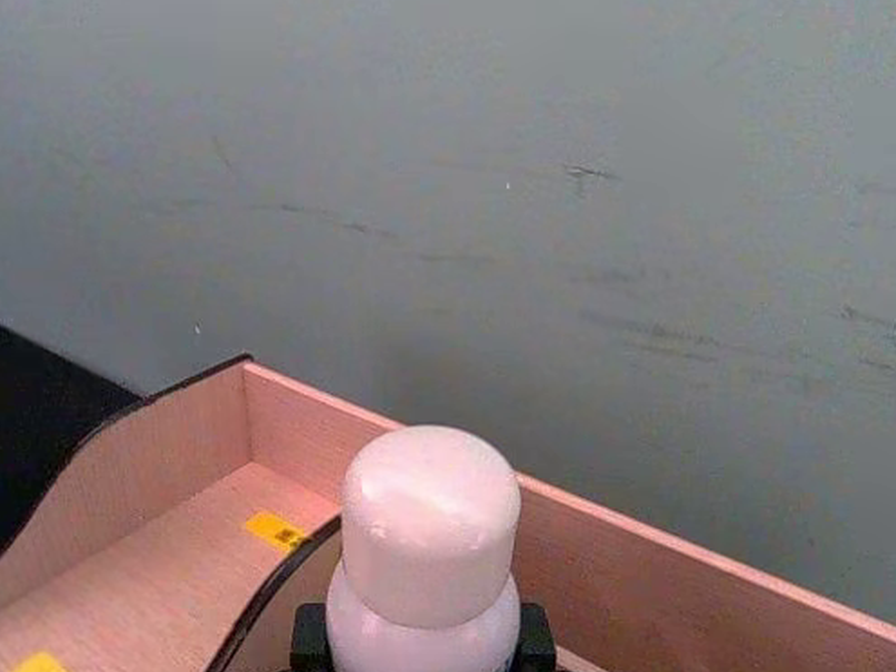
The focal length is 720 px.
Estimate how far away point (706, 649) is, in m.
0.226
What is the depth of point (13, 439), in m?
0.531
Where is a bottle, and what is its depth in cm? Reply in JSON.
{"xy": [420, 596], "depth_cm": 13.1}
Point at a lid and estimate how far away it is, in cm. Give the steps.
Position in the image: (429, 491)
Opposite edges: (430, 426), (430, 627)
Span in pixels = 627 - 426 = 201 px
Actual span: about 3.8 cm
Distance = focal length * actual span / span in pixels = 720 * 3.8 / 201 = 13.6 cm
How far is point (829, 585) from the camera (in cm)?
29.6
